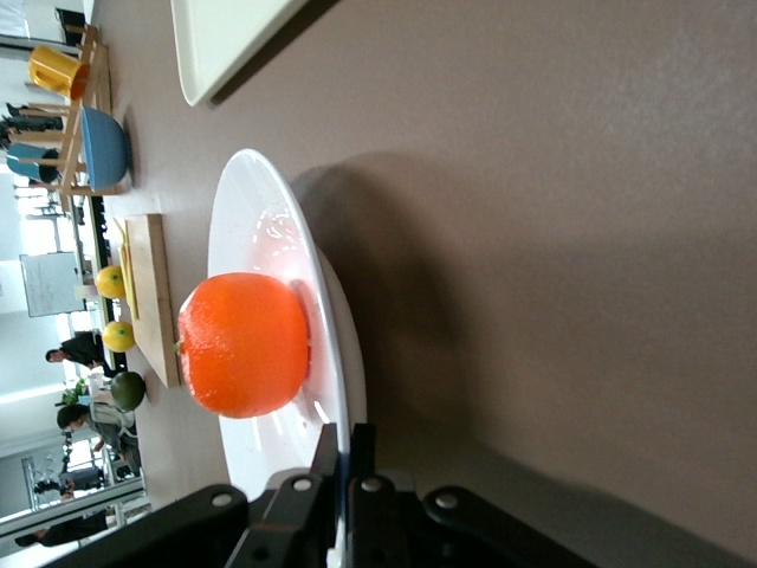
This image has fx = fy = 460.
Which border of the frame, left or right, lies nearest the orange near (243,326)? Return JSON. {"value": "left"}
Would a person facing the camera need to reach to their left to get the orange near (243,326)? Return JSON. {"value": "no"}
